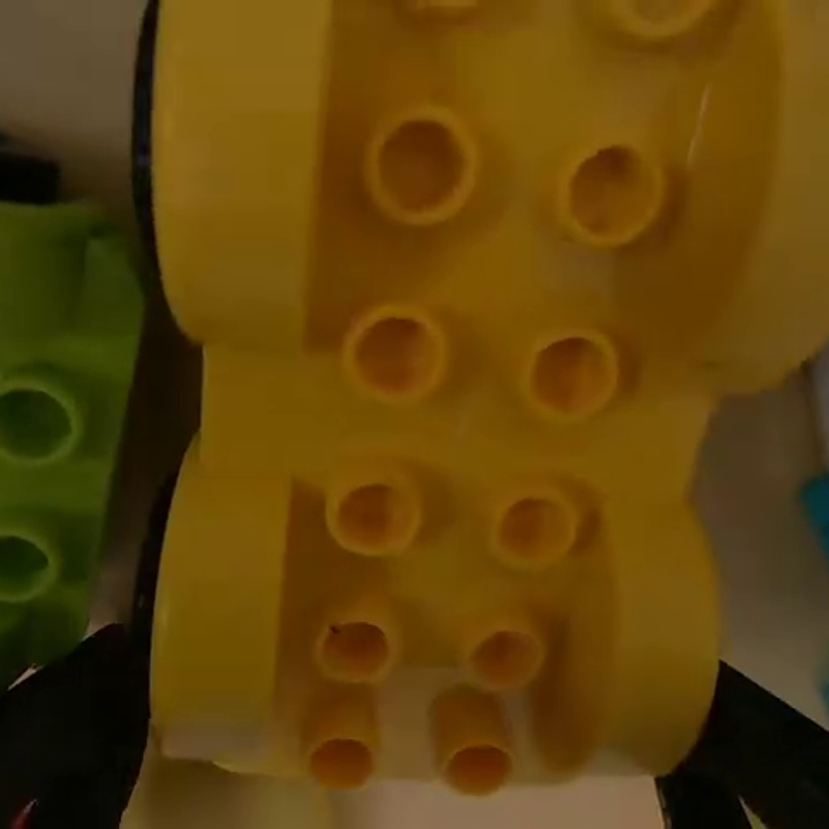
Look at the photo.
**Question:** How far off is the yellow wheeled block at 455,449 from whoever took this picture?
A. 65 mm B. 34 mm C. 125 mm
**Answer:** A

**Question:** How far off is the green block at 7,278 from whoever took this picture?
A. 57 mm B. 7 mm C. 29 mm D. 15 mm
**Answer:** A

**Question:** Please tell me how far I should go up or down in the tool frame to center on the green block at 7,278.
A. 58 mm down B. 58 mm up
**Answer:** B

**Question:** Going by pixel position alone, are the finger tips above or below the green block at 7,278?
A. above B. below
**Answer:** B

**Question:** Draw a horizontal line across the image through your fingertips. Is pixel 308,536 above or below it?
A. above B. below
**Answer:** A

